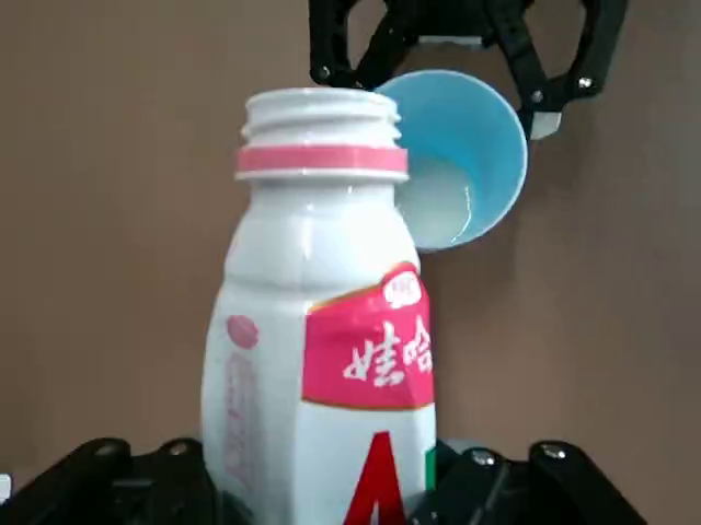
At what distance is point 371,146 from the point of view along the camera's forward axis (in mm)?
89

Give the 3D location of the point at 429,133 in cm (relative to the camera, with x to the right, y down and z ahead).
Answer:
(4.0, -7.0, 21.9)

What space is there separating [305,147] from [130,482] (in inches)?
3.28

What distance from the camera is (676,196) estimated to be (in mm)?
243

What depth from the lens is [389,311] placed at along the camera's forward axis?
8.3 cm

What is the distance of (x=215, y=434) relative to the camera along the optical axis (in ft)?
0.311

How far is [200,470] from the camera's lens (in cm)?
9.5

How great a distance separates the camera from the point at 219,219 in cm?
27.3

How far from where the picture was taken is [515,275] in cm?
24.7

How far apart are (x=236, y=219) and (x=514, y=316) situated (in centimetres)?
18.0

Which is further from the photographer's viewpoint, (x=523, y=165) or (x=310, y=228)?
(x=523, y=165)

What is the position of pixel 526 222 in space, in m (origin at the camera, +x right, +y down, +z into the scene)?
(0.103, -0.027, 0.250)

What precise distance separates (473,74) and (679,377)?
0.696 ft

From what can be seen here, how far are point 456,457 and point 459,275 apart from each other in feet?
0.521

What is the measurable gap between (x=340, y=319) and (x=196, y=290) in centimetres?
21.1

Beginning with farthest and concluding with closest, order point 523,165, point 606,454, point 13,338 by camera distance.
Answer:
point 13,338, point 606,454, point 523,165

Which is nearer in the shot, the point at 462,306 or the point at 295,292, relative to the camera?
the point at 295,292

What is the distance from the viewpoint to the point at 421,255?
0.255 m

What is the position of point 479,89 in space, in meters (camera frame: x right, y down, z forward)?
(0.054, -0.076, 0.179)

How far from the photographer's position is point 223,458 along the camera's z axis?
0.093 m

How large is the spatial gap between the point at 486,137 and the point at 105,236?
24.5 cm

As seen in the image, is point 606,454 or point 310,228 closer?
point 310,228

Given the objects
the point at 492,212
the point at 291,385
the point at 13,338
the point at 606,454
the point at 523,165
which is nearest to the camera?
the point at 291,385
